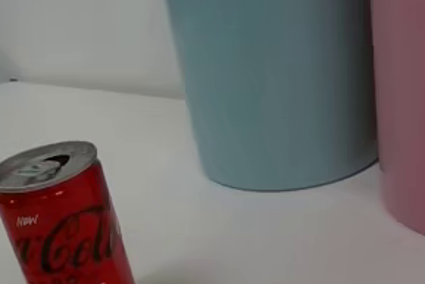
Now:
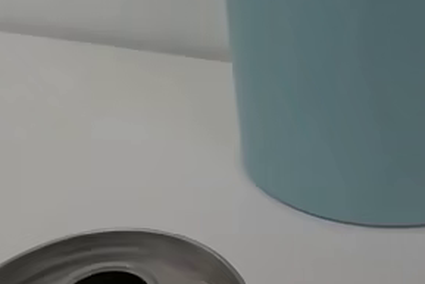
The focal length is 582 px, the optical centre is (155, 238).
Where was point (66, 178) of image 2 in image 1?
hidden
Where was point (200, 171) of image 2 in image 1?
[173, 167]
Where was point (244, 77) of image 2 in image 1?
[189, 104]
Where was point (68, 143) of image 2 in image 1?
hidden
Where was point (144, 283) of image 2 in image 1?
[68, 153]
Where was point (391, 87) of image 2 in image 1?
[255, 104]
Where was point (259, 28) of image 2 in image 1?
[189, 74]
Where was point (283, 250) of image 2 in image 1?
[205, 205]
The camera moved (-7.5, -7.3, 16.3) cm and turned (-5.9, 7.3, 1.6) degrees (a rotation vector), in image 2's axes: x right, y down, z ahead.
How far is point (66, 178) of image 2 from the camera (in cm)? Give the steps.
Match in image 1: hidden, so can't triangulate
Depth ~ 33.8 cm
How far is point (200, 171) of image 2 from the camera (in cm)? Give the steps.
Match in image 1: (173, 167)
Lens distortion: small
Corrected for the turn = (173, 167) rotated by (5.9, -7.3, -1.6) degrees = (95, 105)
Disparity in x = 95 - 200 = -105 px
Pixels from centre = 95 - 155 = -60 px
Depth = (focal length * move right - pixels from centre * move ahead) / disparity = (582 * (-7.5) - (-60) * 16.3) / (-105) = (-4365 - (-978)) / (-105) = -3387 / (-105) = 32.3 cm
